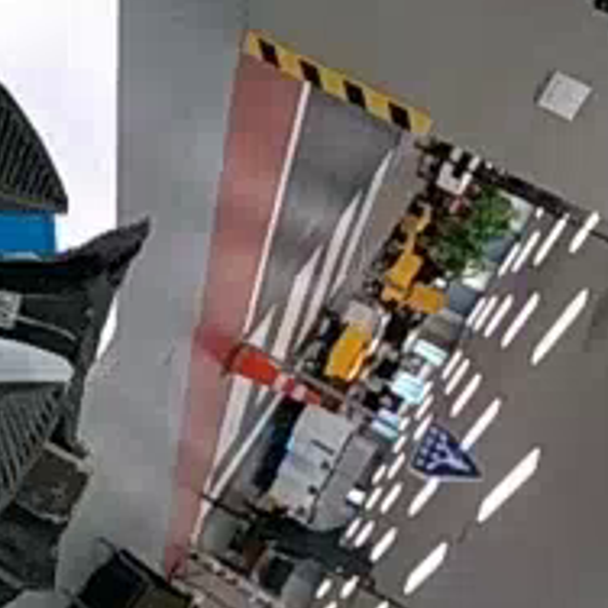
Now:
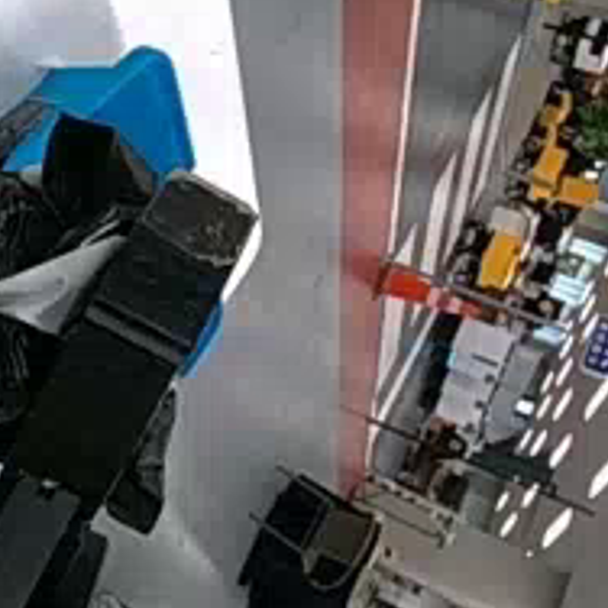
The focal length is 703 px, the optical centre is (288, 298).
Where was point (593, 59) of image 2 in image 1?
[453, 181]
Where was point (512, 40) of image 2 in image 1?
[384, 152]
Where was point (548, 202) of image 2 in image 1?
[398, 303]
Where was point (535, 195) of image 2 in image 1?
[388, 295]
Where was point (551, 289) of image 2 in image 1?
[393, 385]
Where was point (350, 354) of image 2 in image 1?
[192, 428]
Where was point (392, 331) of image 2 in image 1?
[237, 409]
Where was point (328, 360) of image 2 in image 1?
[168, 432]
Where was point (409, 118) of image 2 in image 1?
[280, 209]
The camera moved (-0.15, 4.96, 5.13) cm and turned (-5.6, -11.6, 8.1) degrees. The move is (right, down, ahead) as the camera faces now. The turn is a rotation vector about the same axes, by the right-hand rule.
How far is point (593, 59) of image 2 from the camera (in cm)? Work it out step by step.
Match in image 1: (453, 181)
Lens distortion: small
Without the rotation = (453, 181) rotated by (5.6, 11.6, -8.1) degrees = (593, 63)
Disparity in y = 63 - 59 = 4 px, too small to triangulate
Estimated depth ~ 879.1 cm
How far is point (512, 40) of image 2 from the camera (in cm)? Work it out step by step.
Match in image 1: (384, 152)
Lens distortion: small
Without the rotation = (384, 152) rotated by (5.6, 11.6, -8.1) degrees = (511, 46)
Disparity in y = 46 - 40 = 6 px, too small to triangulate
Estimated depth ~ 624.5 cm
